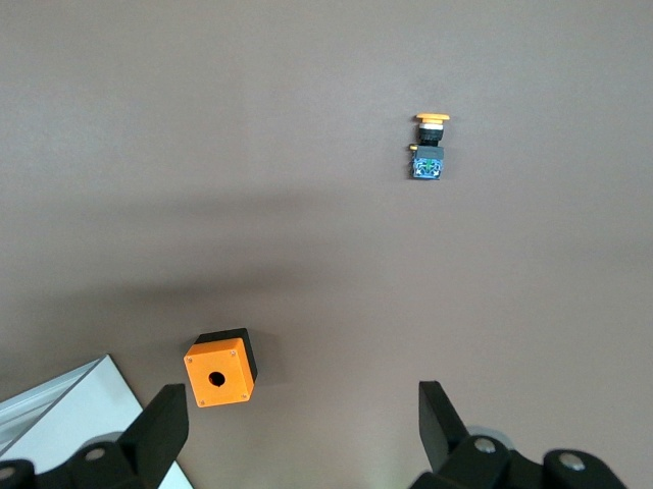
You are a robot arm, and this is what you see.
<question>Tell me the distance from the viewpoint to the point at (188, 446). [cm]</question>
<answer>Around 61.4 cm.</answer>
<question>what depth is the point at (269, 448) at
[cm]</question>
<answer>It's 61.3 cm away.</answer>
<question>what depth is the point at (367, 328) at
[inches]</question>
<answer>Somewhere near 22.0 in.</answer>
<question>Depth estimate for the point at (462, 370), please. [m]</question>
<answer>0.571 m, roughly.</answer>
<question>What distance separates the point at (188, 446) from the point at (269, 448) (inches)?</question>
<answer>roughly 5.0 in</answer>
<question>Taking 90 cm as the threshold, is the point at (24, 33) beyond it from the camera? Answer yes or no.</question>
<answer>no</answer>
